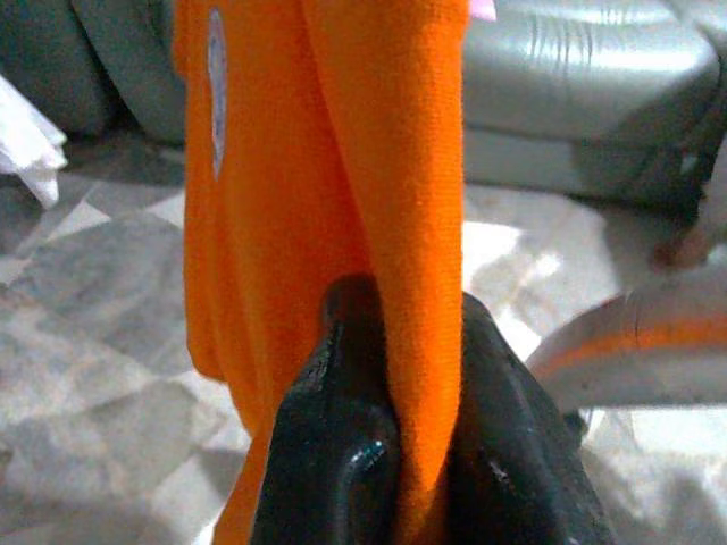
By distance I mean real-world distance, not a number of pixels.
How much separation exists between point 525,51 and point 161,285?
2.866 ft

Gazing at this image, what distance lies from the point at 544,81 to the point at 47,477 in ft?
3.753

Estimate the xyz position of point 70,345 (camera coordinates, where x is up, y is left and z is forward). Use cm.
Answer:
(-13.8, 55.2, 85.6)

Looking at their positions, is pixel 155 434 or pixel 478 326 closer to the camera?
pixel 478 326

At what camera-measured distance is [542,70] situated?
2.992 ft

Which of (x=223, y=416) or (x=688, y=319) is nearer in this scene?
(x=688, y=319)

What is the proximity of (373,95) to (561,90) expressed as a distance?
102.0 centimetres

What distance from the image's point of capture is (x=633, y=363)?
0.333 metres

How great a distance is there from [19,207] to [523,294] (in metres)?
1.155

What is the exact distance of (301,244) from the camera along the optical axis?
0.101 m

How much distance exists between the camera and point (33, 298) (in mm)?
905

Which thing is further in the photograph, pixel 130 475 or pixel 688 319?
pixel 130 475

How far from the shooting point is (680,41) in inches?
36.79

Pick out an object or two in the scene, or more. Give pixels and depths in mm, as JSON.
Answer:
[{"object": "cloth", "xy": [398, 227], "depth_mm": 58}]

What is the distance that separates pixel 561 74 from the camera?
3.000ft

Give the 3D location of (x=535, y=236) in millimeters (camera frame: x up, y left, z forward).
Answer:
(88, -424, 1135)

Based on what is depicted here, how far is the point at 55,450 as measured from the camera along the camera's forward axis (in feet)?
2.475

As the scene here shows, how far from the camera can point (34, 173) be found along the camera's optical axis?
2.701 ft
